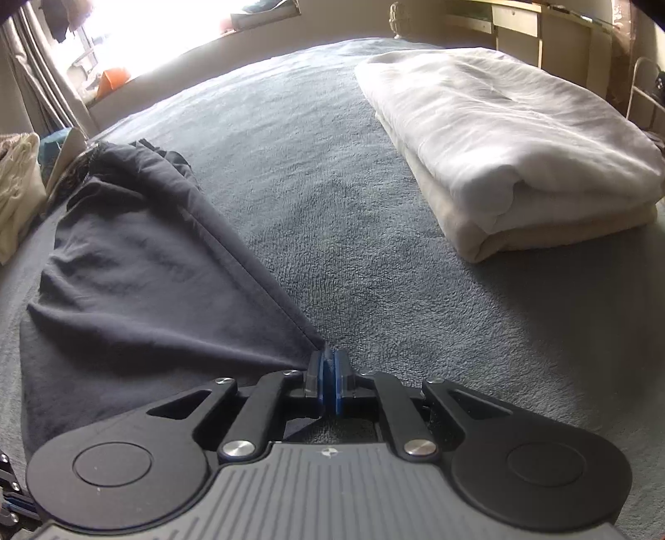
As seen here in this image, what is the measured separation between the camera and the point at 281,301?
181 millimetres

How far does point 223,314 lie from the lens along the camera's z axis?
19.1 cm

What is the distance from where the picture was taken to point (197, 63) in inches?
48.42

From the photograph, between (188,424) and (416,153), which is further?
(416,153)

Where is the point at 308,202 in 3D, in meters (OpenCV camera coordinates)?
(-0.017, -0.067, 0.239)

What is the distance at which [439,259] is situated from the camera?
183 mm

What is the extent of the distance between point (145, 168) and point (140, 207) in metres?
0.052

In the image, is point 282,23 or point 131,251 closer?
point 131,251

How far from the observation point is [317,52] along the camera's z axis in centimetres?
65.1

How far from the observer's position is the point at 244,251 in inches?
8.31

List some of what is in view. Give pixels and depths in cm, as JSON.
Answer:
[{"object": "garment", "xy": [137, 283], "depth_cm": 22.9}]

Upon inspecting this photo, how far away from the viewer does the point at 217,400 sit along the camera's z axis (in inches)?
2.93

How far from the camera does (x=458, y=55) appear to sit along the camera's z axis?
0.710 ft

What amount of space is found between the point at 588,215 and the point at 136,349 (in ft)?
0.983

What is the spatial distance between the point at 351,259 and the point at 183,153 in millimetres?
345

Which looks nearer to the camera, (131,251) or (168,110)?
(131,251)

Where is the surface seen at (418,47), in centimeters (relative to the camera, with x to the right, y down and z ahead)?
(22.2, -60.6, 59.3)

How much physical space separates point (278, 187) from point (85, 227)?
259 millimetres
